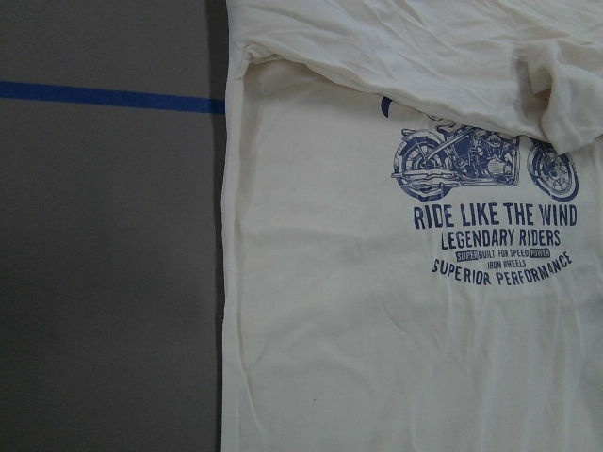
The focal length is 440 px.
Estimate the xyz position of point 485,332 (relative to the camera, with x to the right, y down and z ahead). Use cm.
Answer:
(13.0, 7.4, 31.1)

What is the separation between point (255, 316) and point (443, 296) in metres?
0.133

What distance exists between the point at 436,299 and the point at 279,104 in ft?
0.565

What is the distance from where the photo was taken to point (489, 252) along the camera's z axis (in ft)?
1.067

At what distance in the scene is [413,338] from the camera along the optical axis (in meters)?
0.293

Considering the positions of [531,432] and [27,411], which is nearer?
[27,411]

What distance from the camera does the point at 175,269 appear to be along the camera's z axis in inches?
10.22

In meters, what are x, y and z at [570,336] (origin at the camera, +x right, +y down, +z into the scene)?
(0.205, 0.083, 0.333)

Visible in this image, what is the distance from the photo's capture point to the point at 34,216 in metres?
0.242

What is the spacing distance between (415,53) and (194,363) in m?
0.276

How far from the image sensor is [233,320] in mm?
264

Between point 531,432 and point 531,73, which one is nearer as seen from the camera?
point 531,432

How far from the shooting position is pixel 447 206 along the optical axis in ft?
1.054

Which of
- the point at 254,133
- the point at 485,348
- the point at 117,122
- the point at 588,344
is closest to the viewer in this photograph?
the point at 117,122

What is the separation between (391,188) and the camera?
0.311 metres

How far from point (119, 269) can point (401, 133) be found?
213 millimetres

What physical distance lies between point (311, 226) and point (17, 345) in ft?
0.582

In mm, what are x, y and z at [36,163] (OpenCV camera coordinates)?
(-150, -37, 247)

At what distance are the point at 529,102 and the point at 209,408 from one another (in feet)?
1.109

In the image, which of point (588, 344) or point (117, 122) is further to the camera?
point (588, 344)

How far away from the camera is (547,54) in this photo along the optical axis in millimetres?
356

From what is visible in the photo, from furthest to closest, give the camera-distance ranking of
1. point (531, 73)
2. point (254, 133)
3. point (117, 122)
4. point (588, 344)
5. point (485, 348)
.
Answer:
1. point (531, 73)
2. point (588, 344)
3. point (485, 348)
4. point (254, 133)
5. point (117, 122)

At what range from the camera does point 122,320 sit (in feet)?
0.808
